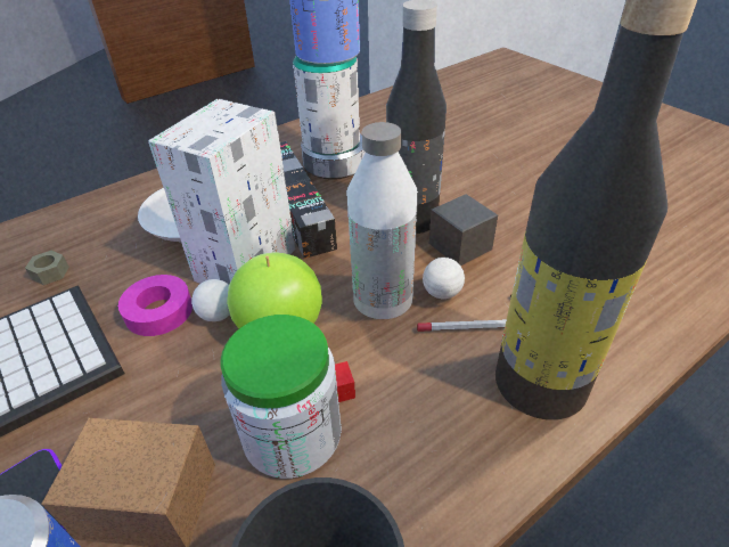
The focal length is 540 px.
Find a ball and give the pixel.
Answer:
[443,278]

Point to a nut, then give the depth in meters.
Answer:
(47, 267), 0.554 meters

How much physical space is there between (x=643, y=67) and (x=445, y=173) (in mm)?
436

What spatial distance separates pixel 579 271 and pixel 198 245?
343 millimetres

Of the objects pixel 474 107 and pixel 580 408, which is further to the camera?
pixel 474 107

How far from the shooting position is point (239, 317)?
0.45 meters

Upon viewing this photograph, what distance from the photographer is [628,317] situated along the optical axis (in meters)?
0.50

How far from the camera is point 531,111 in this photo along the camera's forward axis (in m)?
0.82

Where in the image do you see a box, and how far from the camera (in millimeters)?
(306,209), 572 millimeters

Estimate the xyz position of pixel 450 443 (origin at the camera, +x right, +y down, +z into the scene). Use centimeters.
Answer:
(6.6, 13.0, 41.1)

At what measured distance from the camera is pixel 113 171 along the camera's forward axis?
82.33 inches

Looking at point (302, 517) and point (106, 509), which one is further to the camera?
point (106, 509)

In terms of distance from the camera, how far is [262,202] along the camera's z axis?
50.7 centimetres

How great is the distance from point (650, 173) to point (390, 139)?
0.18 meters

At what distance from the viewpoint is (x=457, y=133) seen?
77.4cm

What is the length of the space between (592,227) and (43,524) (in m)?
0.31

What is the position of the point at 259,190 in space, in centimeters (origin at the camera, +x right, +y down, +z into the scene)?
(-9.7, -7.6, 49.7)

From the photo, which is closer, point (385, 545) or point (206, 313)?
point (385, 545)

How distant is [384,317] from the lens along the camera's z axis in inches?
19.96

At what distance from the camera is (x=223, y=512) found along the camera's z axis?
377 mm
